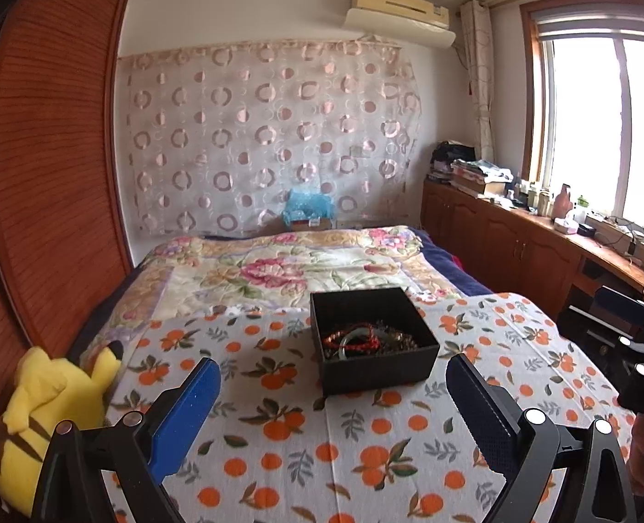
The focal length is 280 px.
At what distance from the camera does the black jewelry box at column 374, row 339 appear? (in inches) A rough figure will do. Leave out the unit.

12

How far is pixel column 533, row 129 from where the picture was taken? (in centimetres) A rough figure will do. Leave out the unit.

139

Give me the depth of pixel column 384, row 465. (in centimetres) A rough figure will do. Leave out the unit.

20

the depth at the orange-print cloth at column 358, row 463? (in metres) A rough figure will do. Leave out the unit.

0.21

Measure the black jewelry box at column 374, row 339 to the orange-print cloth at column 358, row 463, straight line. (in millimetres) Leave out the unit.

144

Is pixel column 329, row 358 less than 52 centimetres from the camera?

Yes

